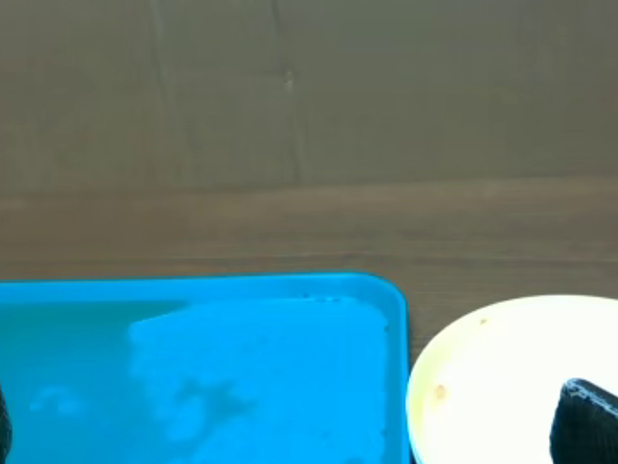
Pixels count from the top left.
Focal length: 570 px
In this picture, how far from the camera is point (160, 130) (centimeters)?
about 67.1 cm
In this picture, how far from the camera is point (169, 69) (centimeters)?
about 63.3 cm
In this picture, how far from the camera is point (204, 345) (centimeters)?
about 41.7 cm
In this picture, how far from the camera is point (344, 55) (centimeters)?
about 58.5 cm
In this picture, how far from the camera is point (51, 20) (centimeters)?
about 63.4 cm
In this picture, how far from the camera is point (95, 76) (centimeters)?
about 65.5 cm
